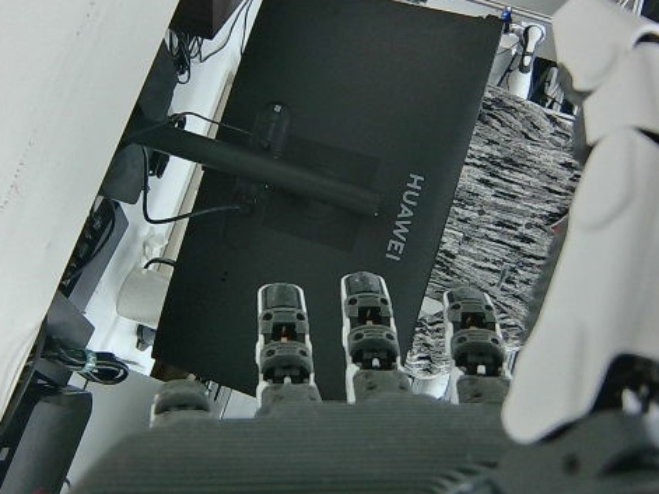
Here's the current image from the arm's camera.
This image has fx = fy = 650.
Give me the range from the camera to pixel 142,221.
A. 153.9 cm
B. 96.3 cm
B. 96.3 cm
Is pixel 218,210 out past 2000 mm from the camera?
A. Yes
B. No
B. No
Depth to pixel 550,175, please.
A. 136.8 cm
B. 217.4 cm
A. 136.8 cm
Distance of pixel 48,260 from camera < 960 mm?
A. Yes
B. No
A. Yes
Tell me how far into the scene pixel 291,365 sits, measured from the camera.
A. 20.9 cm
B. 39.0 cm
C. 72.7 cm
A. 20.9 cm
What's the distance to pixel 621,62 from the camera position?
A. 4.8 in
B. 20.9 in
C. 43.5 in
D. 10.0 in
A. 4.8 in
